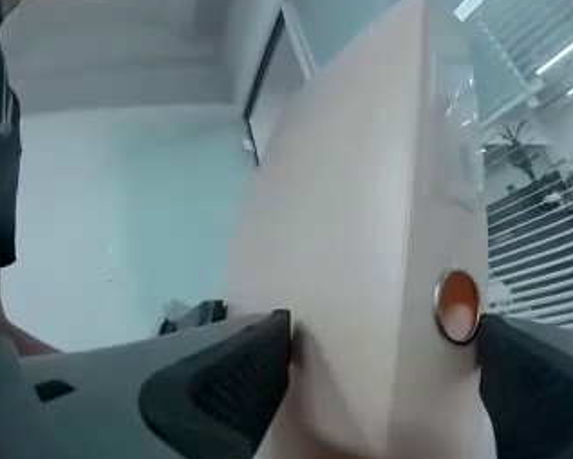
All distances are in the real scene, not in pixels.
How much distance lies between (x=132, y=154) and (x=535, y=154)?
1.933 meters

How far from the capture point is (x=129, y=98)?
6.555 ft

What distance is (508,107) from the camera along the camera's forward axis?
367 millimetres

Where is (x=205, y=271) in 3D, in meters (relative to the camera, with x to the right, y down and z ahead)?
(-0.455, 0.238, 1.588)

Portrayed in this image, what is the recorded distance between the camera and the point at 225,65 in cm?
220.7

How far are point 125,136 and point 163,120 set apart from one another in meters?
0.262

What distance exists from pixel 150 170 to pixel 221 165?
1.402ft

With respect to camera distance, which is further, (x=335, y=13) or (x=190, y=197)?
(x=190, y=197)

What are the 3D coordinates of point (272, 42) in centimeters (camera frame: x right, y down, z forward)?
(-13.3, -99.5, 130.2)

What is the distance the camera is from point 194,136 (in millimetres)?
1762

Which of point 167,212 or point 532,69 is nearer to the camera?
point 532,69

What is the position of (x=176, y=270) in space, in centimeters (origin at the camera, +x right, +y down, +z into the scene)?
(-60.8, 22.8, 155.6)

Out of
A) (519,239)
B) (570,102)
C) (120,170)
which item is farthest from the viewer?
(120,170)

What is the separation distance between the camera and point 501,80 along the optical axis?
1.181 feet

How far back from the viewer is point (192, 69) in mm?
2161

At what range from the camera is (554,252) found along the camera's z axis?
1.158 feet

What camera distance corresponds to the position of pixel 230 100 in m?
2.001

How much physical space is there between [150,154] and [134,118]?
0.980 ft

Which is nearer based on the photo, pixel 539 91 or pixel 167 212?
pixel 539 91

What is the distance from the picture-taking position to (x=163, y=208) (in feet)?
5.297

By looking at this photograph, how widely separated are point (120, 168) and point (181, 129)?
45.5 cm

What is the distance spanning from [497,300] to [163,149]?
1.855m

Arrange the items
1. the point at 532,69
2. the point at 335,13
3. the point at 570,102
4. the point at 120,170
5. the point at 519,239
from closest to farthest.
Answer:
the point at 570,102, the point at 532,69, the point at 519,239, the point at 335,13, the point at 120,170
